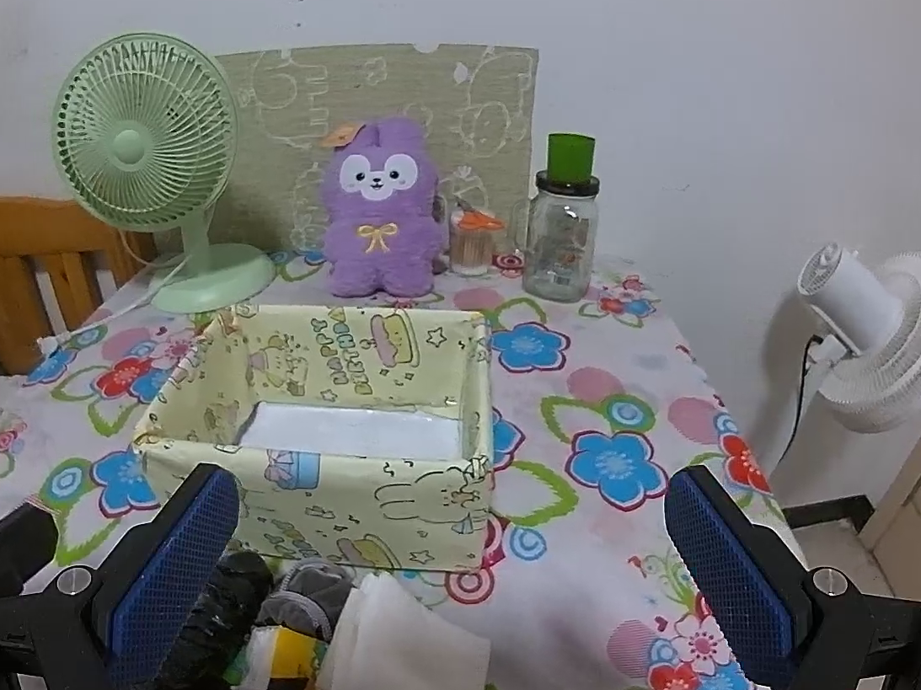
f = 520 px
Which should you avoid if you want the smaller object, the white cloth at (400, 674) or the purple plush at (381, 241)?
The purple plush.
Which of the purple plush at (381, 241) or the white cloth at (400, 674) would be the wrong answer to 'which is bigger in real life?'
The white cloth.
